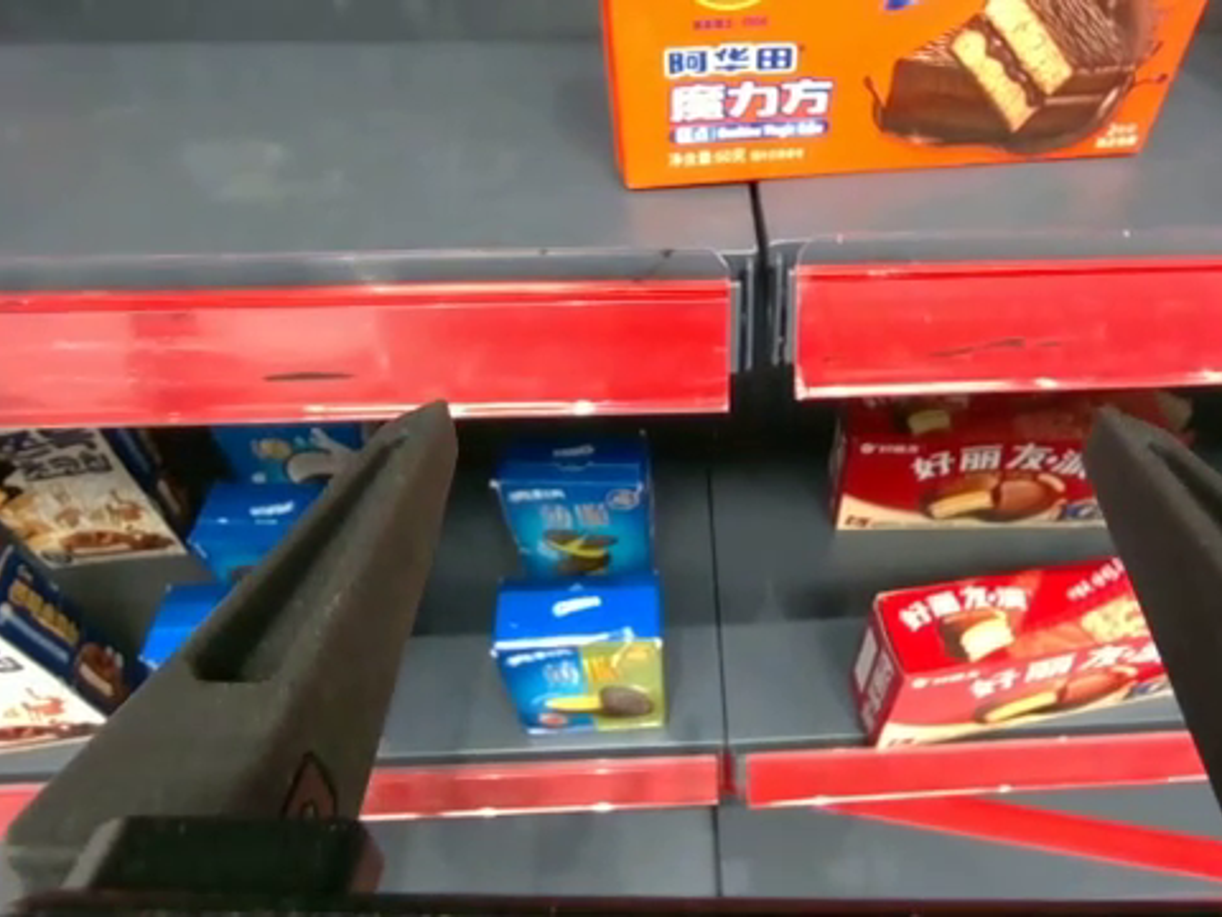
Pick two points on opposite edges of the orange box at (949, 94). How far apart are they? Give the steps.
True size ≈ 17.3 cm
Edges: (612, 94), (1164, 94)
Apparent size = 1164 - 612 = 552 px
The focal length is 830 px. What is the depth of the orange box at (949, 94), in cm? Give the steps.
Depth = focal length × true size / apparent size = 830 × 17.3 / 552 = 26.0 cm
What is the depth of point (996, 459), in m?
0.600
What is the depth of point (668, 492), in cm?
68.7
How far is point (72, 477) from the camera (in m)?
0.571
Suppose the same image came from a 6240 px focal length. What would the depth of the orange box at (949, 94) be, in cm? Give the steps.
Depth = focal length × true size / apparent size = 6240 × 17.3 / 552 = 195.6 cm
